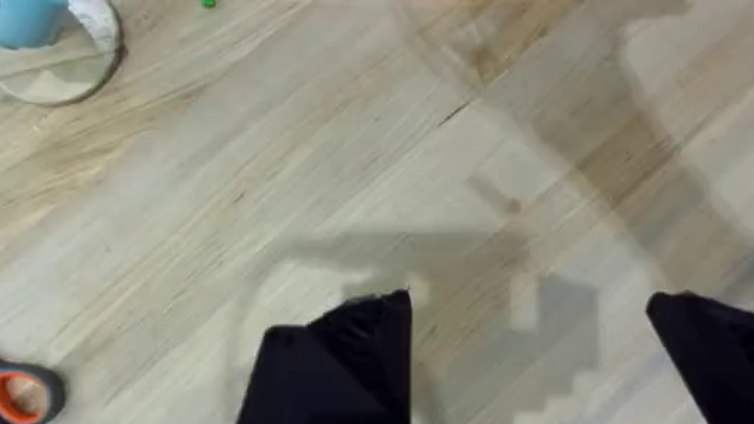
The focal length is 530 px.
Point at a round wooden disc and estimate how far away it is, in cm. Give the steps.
Position in the image: (54, 74)
Edge pixels: (1, 89), (119, 27)
Size in pixels = √((119 − 1)² + (89 − 27)²) = 133 px
Real size ≈ 9.7 cm
Depth = focal length × real size / size in pixels = 530 × 9.7 / 133 = 38.7 cm
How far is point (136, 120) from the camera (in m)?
0.397
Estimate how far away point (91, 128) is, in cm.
39.6
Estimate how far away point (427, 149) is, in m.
0.402
